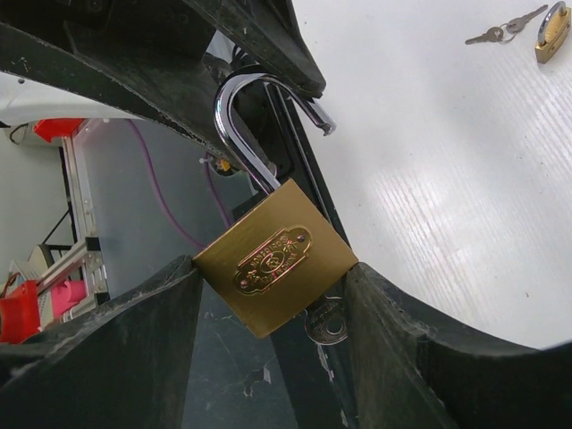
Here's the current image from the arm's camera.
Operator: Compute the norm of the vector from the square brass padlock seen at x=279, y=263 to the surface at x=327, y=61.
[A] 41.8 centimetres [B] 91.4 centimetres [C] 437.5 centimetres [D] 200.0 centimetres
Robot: A
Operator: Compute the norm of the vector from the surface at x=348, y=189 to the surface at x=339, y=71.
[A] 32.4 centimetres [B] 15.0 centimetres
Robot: B
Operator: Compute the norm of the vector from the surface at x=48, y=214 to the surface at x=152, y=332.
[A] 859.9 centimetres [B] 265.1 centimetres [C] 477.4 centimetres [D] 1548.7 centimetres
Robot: B
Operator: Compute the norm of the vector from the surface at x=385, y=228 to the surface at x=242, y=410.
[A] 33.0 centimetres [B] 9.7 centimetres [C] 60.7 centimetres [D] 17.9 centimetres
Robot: A
